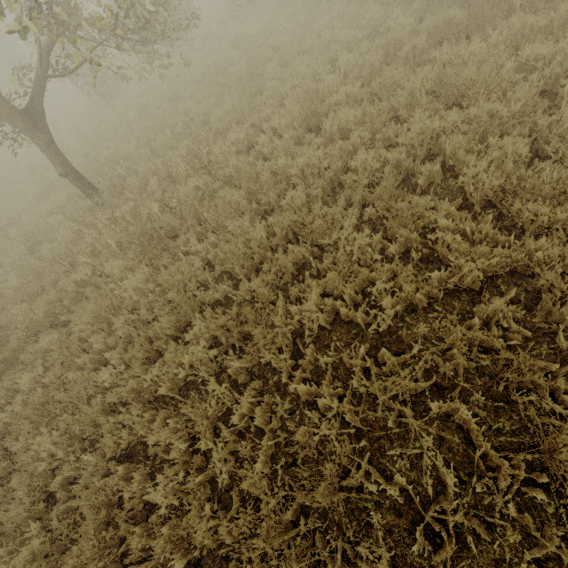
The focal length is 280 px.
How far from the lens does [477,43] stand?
5.32m

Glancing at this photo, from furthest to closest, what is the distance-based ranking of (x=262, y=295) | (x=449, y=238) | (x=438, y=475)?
(x=262, y=295) → (x=449, y=238) → (x=438, y=475)

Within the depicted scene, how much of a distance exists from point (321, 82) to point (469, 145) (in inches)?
158

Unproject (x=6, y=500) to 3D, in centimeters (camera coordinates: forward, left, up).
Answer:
(420, 410, -321)

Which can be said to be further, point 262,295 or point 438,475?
point 262,295

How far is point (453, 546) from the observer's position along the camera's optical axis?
232 cm

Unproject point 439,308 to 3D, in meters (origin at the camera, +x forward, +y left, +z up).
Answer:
(3.47, -1.91, -0.30)

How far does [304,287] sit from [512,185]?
3.02 m

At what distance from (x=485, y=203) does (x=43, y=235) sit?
1034cm

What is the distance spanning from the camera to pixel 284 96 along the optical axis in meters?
7.58

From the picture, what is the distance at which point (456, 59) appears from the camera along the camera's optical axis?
5469 millimetres

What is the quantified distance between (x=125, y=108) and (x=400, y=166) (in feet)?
41.8

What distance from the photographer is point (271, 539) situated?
2.54 meters

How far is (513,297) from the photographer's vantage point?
3.28 m

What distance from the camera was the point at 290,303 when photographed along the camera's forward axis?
4.37 meters

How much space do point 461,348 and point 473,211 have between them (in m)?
1.80

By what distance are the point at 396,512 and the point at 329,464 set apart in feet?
2.55

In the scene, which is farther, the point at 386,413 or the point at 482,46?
the point at 482,46

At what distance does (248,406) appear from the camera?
3572mm

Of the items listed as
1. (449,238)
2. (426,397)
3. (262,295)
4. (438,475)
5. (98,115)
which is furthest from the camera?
(98,115)

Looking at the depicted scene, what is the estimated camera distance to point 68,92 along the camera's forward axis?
63.1 ft

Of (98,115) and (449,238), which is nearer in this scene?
(449,238)

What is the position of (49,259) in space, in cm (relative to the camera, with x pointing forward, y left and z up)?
(729, 602, 63)
